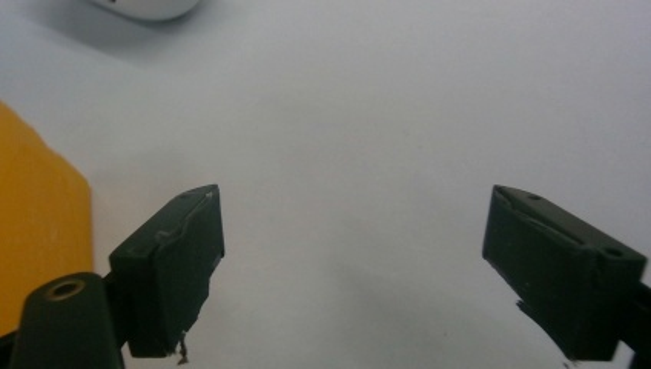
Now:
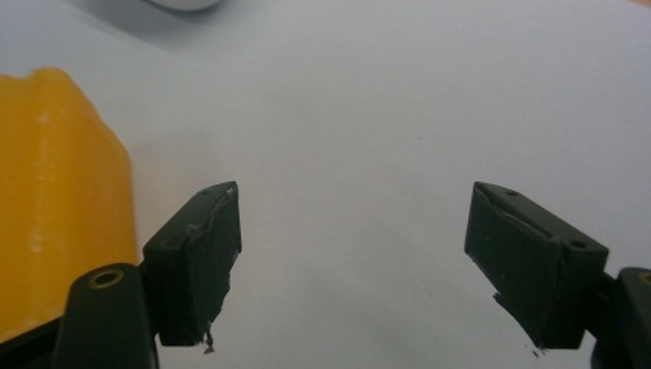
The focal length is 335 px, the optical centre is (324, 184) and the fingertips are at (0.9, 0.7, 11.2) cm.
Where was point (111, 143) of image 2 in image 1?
[60, 172]
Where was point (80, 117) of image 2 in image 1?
[13, 144]
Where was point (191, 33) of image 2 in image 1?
[163, 43]
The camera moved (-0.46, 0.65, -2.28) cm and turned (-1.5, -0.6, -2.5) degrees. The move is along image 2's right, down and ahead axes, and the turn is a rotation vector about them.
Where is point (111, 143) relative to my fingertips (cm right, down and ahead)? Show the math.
In image 1: (60, 172)
Lens distortion: small
With the camera's turn undone = (60, 172) rotated by (1.5, 0.6, 2.5) degrees = (66, 152)
Disparity in x = 66 − 111 = -45 px
Pixels from centre = 66 − 324 = -258 px
Depth = (focal length × move right − pixels from centre × move ahead) ÷ disparity = (335 × (-0.46) − (-258) × (-2.28)) ÷ (-45) = (-154.1 − 588.24) ÷ (-45) = -742.34 ÷ (-45) = 16.5 cm
Right of the camera = (x − centre x) × depth ÷ focal length = (111 − 324) × 16.5 ÷ 335 = -10.5 cm
Down from the camera = (y − centre y) × depth ÷ focal length = (143 − 184) × 16.5 ÷ 335 = -2.0 cm
From the fingertips = (right, down, depth) − fingertips = (-10.5, -2.0, 16.5) − (0.9, 0.7, 11.2) = (-11.4, -2.7, 5.3) cm
Between the fingers? no
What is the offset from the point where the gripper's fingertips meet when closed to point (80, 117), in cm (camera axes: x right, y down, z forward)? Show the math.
In image 1: (13, 144)
Lens distortion: small
With the camera's turn undone = (13, 144) rotated by (1.5, 0.6, 2.5) degrees = (20, 122)
Disparity in x = 20 − 80 = -60 px
Pixels from centre = 20 − 324 = -304 px
Depth = (focal length × move right − pixels from centre × move ahead) ÷ disparity = (335 × (-0.46) − (-304) × (-2.28)) ÷ (-60) = (-154.1 − 693.12) ÷ (-60) = -847.22 ÷ (-60) = 14.1 cm
Right of the camera = (x − centre x) × depth ÷ focal length = (80 − 324) × 14.1 ÷ 335 = -10.3 cm
Down from the camera = (y − centre y) × depth ÷ focal length = (117 − 184) × 14.1 ÷ 335 = -2.8 cm
From the fingertips = (right, down, depth) − fingertips = (-10.3, -2.8, 14.1) − (0.9, 0.7, 11.2) = (-11.2, -3.5, 2.9) cm
Between the fingers? no
